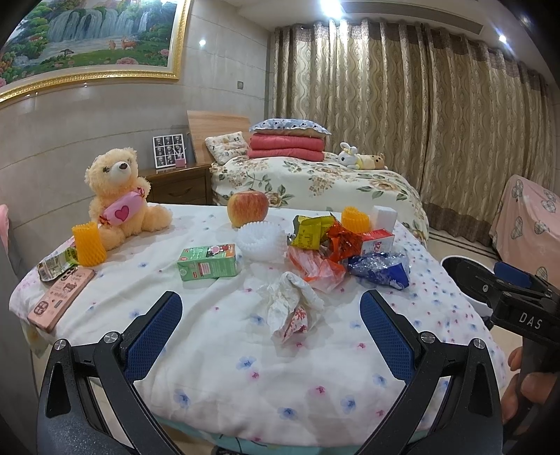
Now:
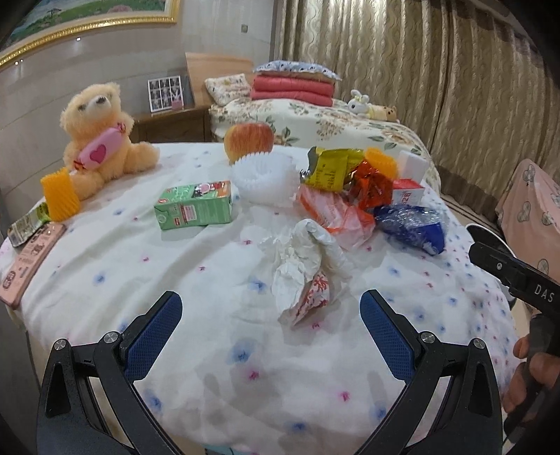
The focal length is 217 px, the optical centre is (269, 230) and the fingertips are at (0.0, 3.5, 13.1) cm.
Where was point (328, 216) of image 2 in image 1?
[308, 268]
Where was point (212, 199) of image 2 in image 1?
[222, 258]
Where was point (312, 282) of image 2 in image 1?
[293, 313]
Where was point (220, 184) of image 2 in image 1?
[227, 246]
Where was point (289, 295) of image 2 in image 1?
[278, 322]
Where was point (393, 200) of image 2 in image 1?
[365, 249]
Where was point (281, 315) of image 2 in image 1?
[273, 335]
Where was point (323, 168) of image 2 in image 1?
[303, 232]
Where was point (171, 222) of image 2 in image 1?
[190, 275]
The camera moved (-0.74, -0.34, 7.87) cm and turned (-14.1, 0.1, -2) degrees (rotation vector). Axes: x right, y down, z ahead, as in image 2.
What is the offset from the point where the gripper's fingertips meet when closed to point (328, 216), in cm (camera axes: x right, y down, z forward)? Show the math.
In image 1: (308, 268)
Lens distortion: too large to triangulate
Estimated depth ≈ 21.3 cm
Right of the camera ≈ 6.0 cm
Down from the camera ≈ -1.3 cm
Offset = (right, down, depth) - fingertips = (6.0, -1.3, 21.3) - (0.0, 3.5, 13.1) = (6.0, -4.8, 8.2) cm
Between the fingers? no
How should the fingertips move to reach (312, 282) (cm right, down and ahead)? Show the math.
In image 1: (293, 313)
Lens distortion: too large to triangulate
Estimated depth ≈ 14.8 cm
Right of the camera ≈ 3.0 cm
Down from the camera ≈ 3.7 cm
Offset = (right, down, depth) - fingertips = (3.0, 3.7, 14.8) - (0.0, 3.5, 13.1) = (3.0, 0.2, 1.7) cm
Between the fingers? no
